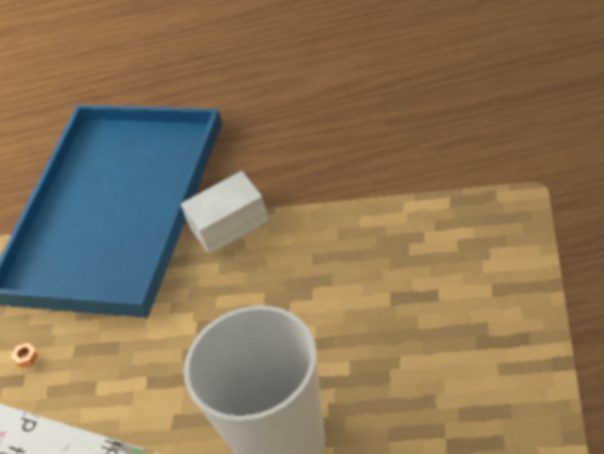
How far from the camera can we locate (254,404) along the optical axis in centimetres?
82.4

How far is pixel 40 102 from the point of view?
43.91 inches

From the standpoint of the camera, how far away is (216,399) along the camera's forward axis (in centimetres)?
78.5

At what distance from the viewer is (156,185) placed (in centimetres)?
100.6

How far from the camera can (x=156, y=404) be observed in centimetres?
86.2

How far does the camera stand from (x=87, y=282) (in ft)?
3.11

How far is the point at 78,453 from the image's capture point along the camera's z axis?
81.6cm

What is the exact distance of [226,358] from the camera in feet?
2.58

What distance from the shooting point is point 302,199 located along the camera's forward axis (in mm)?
968
